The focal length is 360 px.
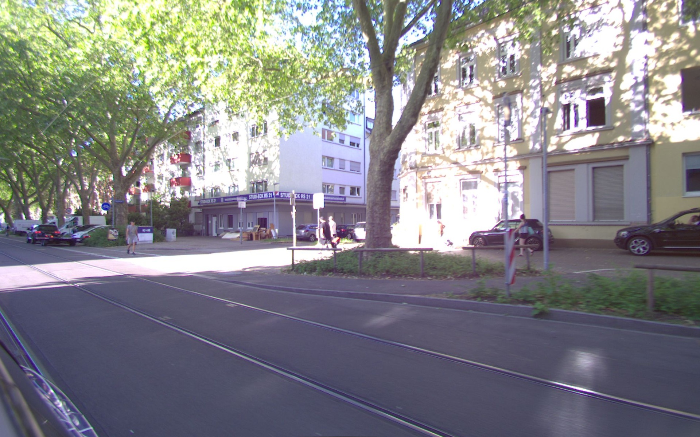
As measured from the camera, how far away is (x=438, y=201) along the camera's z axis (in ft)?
74.7

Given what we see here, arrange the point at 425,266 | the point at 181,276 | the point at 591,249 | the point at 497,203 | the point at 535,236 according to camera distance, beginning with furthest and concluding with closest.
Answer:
the point at 497,203 → the point at 591,249 → the point at 535,236 → the point at 181,276 → the point at 425,266

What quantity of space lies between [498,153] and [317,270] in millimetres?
13735

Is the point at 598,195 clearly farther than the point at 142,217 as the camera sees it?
No

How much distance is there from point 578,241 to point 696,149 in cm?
559

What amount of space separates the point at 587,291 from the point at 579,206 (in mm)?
13197

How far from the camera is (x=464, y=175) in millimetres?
21311

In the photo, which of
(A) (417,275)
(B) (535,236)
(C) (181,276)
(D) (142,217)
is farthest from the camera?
(D) (142,217)

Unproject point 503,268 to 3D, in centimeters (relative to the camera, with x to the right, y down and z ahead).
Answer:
(446, 140, 1021)

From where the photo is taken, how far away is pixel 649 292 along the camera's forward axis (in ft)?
19.4

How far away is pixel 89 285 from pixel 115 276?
1980mm

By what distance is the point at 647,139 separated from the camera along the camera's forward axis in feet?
51.1

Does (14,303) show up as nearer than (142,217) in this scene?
Yes

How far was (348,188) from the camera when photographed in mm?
40673

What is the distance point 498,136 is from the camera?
20164mm

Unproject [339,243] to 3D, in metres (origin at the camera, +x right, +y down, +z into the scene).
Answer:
(-0.24, 1.27, 18.02)

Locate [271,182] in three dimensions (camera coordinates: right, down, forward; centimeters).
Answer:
(-689, -314, 3417)

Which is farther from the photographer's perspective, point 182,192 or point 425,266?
point 182,192

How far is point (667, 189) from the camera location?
50.1 ft

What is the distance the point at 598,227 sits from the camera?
1699 centimetres

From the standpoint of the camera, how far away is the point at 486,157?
67.4 ft

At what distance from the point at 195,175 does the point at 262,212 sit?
49.9 ft

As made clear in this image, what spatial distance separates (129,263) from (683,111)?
23917 millimetres
